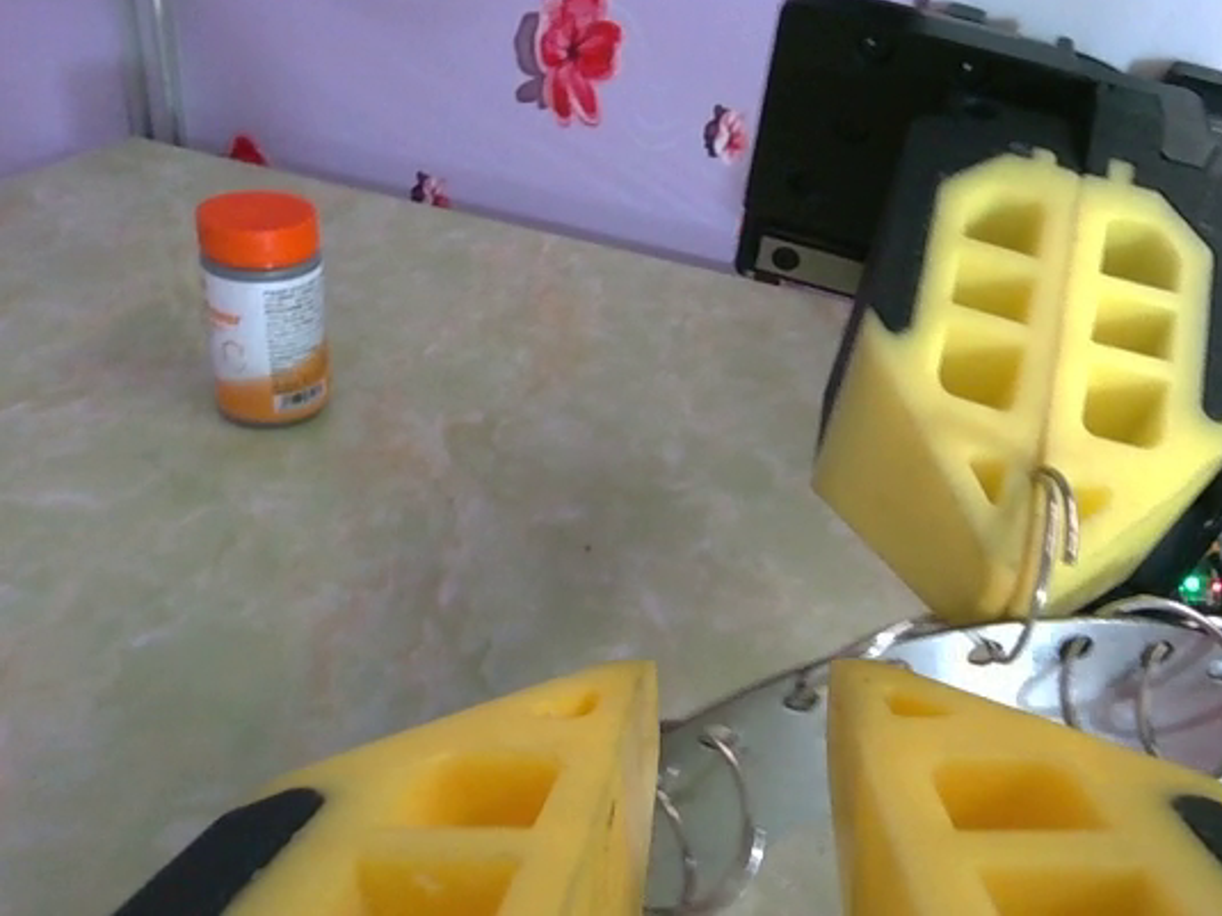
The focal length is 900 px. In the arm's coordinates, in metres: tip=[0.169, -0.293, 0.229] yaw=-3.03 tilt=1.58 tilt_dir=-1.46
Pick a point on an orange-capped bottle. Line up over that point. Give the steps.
Orange-capped bottle: at (266, 304)
Where the gripper would land: (723, 726)
Gap right in the image: about -0.207 m
Gap up in the image: about 0.306 m
Image right, in the arm's axes = (cos(yaw), sin(yaw)) = (cos(-3.03), sin(-3.03)) = (-0.994, -0.111)
Image up, in the arm's axes = (-sin(yaw), cos(yaw)) = (0.111, -0.994)
Move = gap right * image right + gap up * image up = -0.207 * (-0.994, -0.111) + 0.306 * (0.111, -0.994) = (0.240, -0.281) m
Target = tip + move = (0.169, -0.293) + (0.240, -0.281) = (0.409, -0.574) m
Distance to move = sqrt(0.240^2 + (-0.281)^2) = 0.370 m
Already lined up (within 0.02 m)? 0.370 >= 0.02, so no
